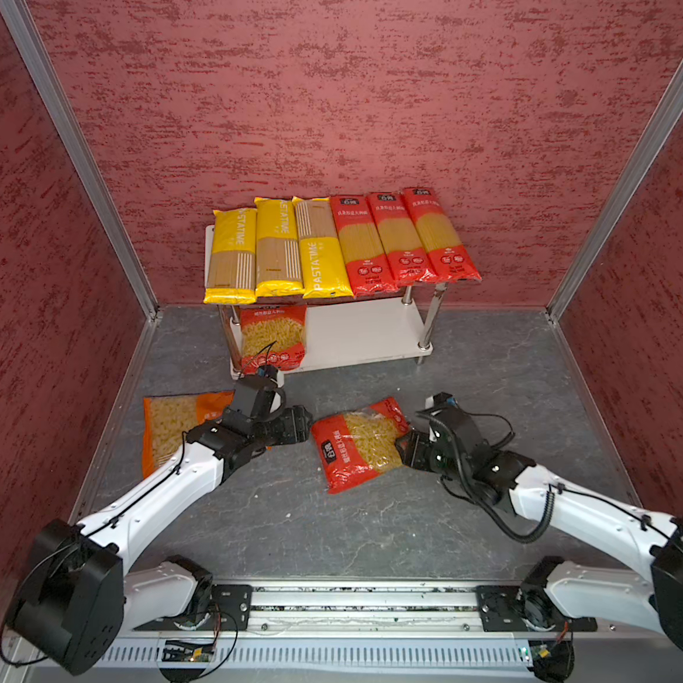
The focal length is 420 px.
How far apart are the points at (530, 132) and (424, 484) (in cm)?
77.0
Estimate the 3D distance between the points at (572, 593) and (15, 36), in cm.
125.9
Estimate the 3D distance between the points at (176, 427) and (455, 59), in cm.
91.8
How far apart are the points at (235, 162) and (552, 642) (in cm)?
110.7
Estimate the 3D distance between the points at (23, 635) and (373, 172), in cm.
94.1
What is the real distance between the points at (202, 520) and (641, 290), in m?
1.06
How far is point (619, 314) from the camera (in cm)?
100.5
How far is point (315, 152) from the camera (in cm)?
90.1
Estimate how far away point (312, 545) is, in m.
0.83
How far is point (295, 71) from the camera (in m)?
0.78
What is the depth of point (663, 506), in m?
0.86
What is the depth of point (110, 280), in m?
1.06
